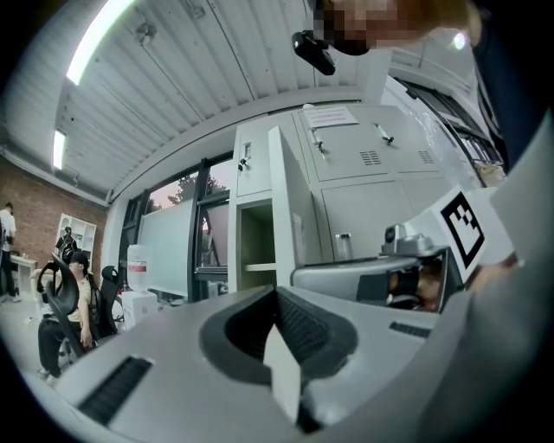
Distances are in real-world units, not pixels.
### How much distance lies between the spot at (331, 208) and the spot at (193, 250), point to point? Reply in plain English.
roughly 140.0 centimetres

### Determine whether the spot at (174, 293) is positioned at a distance of less than 60 centimetres from the camera. True or false?
false

### Need depth of the spot at (385, 148) from the camera. Reply in plain English.
I'd say 37.2 centimetres.

